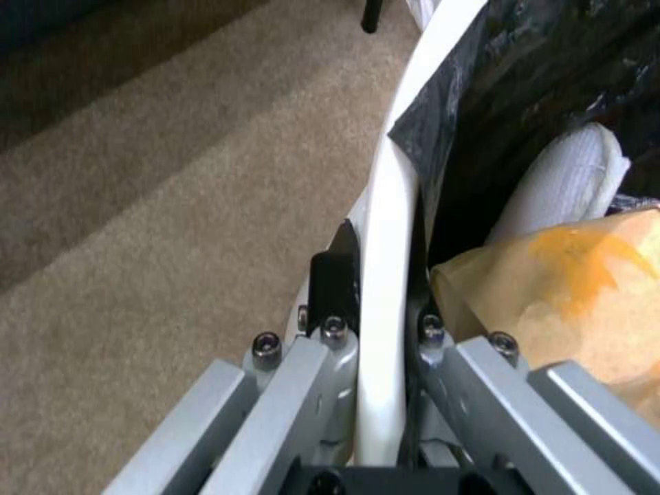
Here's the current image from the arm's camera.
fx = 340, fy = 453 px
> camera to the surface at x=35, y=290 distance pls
34.9 centimeters
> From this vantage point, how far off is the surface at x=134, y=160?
41.5 centimeters
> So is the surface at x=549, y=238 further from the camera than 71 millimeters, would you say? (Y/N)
Y
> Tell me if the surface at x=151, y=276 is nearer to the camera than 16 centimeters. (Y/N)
N
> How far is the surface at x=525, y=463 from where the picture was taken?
6.3 centimeters
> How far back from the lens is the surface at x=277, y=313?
38.7 centimeters
